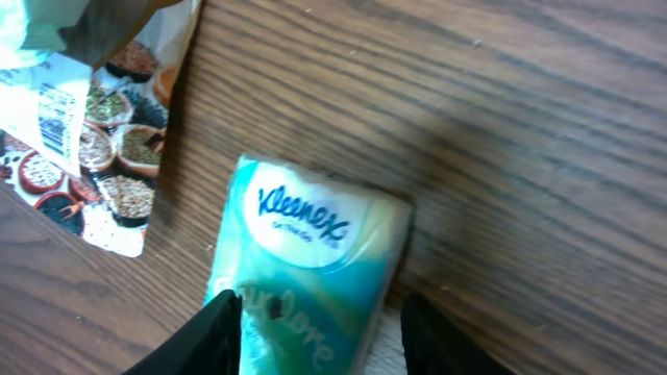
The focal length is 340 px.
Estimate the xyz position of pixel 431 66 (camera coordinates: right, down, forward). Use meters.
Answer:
(0.032, -0.038, 0.106)

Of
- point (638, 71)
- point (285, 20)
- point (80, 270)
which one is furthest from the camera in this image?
point (80, 270)

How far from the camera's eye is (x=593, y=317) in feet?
0.303

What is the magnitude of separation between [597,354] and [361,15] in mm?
124

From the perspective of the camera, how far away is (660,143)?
87 mm

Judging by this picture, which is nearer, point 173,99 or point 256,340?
point 256,340

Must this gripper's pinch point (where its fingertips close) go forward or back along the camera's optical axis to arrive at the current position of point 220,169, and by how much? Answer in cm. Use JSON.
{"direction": "forward", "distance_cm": 4.0}

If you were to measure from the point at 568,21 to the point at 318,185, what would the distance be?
0.275ft

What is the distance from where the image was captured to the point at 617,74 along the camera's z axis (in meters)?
0.090

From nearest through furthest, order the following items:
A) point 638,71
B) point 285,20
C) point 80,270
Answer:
point 638,71
point 285,20
point 80,270

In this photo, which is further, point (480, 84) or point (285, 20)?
point (285, 20)

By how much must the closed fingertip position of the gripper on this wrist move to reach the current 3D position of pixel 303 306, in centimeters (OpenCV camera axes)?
(-0.7, -0.1, 0.1)

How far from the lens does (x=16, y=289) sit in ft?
0.600

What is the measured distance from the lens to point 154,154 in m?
0.126

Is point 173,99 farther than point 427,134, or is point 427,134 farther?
point 173,99

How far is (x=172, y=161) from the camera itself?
0.143 metres

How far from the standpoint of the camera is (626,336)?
90mm

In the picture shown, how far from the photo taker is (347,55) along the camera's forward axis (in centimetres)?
11.5

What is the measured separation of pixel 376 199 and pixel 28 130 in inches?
4.96

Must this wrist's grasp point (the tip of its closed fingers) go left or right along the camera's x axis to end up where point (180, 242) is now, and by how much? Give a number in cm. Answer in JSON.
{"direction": "left", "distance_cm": 6.3}

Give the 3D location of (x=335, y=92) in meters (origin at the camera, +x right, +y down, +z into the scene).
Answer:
(0.002, -0.033, 0.117)

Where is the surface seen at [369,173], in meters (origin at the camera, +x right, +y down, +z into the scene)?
(0.013, -0.004, 0.114)

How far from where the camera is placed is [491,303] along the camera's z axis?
10.1cm

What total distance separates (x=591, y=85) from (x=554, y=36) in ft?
0.056

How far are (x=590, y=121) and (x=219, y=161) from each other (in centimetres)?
12.4

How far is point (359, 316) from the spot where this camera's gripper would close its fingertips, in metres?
0.009

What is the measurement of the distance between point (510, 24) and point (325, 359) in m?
0.111
